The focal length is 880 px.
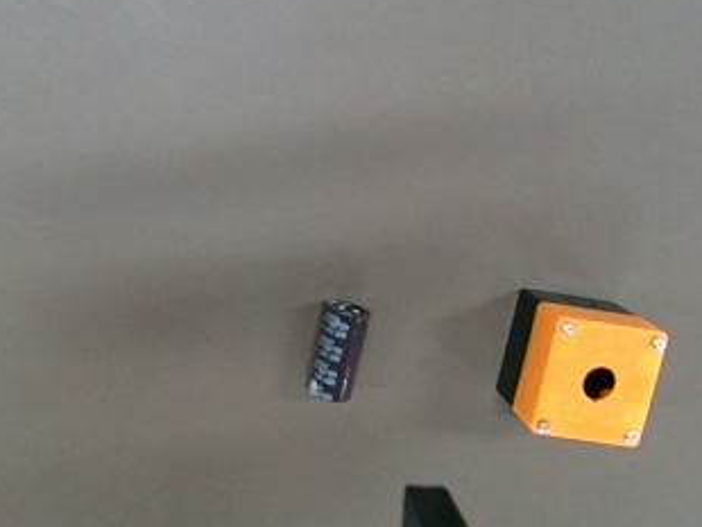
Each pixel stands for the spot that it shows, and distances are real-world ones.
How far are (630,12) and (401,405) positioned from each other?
301mm

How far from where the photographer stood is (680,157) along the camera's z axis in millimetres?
619

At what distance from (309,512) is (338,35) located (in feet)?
1.089

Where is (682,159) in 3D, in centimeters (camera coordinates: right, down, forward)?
(21.8, -7.1, 62.0)

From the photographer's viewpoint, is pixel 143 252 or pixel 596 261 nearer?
pixel 143 252

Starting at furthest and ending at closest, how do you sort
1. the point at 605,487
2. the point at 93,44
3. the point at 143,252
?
the point at 605,487 → the point at 143,252 → the point at 93,44

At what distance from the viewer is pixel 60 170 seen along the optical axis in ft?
1.771

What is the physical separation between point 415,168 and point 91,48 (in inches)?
8.79

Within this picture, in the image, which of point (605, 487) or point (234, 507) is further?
point (605, 487)

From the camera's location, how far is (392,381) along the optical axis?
0.623m

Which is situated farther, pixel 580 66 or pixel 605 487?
pixel 605 487

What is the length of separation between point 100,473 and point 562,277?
0.344m

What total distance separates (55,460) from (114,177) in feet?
0.664

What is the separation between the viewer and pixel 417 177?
587 millimetres

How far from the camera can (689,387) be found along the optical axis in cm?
66.7

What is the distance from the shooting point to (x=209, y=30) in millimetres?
535

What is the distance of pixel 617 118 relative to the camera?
60.3 centimetres

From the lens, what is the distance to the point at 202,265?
0.575 meters

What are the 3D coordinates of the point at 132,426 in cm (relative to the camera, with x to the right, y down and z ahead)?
(-15.0, 11.2, 59.5)

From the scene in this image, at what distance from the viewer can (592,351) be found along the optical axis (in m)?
0.574

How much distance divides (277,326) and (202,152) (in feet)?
0.422

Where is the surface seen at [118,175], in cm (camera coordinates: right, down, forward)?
(-14.9, -5.6, 54.8)

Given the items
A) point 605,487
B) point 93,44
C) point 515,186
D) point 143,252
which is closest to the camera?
point 93,44
